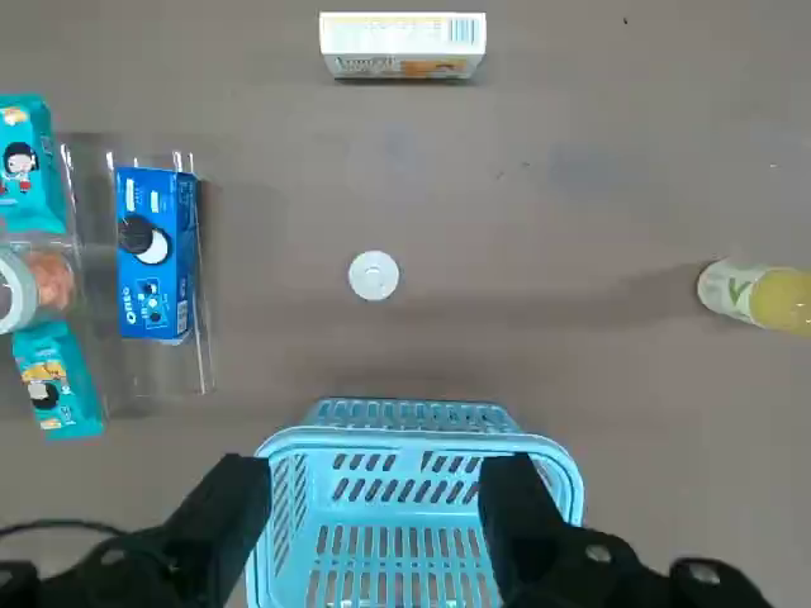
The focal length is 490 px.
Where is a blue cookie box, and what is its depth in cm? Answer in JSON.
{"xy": [156, 291], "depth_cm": 50.7}
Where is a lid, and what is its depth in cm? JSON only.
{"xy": [18, 285], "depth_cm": 41.5}
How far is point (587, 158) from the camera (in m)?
0.574
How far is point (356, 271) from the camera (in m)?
0.593
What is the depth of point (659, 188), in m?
0.583
